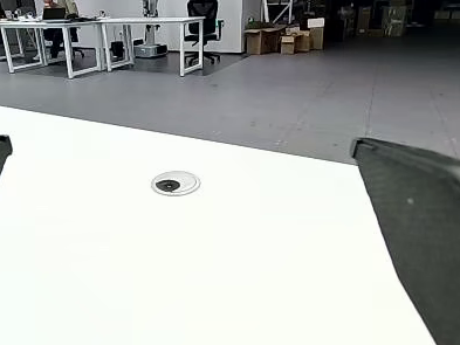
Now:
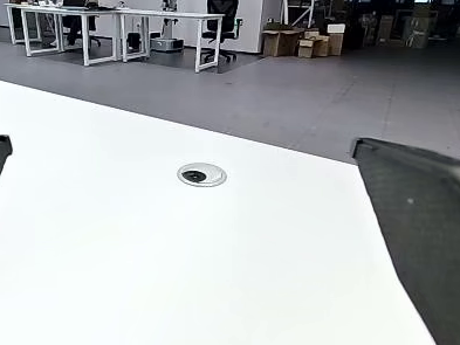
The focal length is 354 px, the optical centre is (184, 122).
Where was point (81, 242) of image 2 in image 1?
[51, 264]
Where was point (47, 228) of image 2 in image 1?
[17, 252]
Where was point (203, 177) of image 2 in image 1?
[176, 185]
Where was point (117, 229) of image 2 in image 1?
[89, 247]
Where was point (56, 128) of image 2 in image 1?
[31, 146]
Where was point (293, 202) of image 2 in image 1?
[265, 204]
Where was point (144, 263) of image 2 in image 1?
[114, 280]
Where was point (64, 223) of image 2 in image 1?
[35, 246]
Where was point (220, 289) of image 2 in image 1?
[189, 300]
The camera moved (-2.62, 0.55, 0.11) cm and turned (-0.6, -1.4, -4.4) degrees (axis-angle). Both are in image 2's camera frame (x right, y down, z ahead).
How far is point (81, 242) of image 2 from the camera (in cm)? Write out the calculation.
In image 1: (51, 264)
Lens distortion: small
Corrected for the turn = (51, 264) rotated by (0.6, 1.4, 4.4) degrees = (51, 248)
Disparity in x = 51 - 81 = -30 px
Pixels from centre = 51 - 184 = -133 px
Depth = (focal length · move right - pixels from centre · move ahead) / disparity = (354 · (-2.62) - (-133) · 0.11) / (-30) = (-927.48 - (-14.63)) / (-30) = -912.85 / (-30) = 30.4 cm
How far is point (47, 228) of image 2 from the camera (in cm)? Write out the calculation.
In image 1: (17, 252)
Lens distortion: small
Corrected for the turn = (17, 252) rotated by (0.6, 1.4, 4.4) degrees = (19, 234)
Disparity in x = 19 - 47 = -28 px
Pixels from centre = 19 - 184 = -165 px
Depth = (focal length · move right - pixels from centre · move ahead) / disparity = (354 · (-2.62) - (-165) · 0.11) / (-28) = (-927.48 - (-18.15)) / (-28) = -909.33 / (-28) = 32.5 cm
